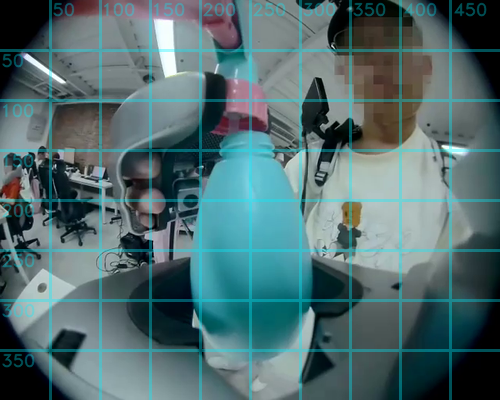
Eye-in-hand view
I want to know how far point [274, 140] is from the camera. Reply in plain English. The z-distance from the camera to point [274, 140] is 111.2 inches.
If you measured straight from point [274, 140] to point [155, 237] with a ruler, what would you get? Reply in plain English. The vector from point [274, 140] to point [155, 237] has a length of 121.6 inches.
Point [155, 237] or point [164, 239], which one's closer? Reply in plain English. Looking at point [164, 239] and point [155, 237], the camera sits closer to point [155, 237].
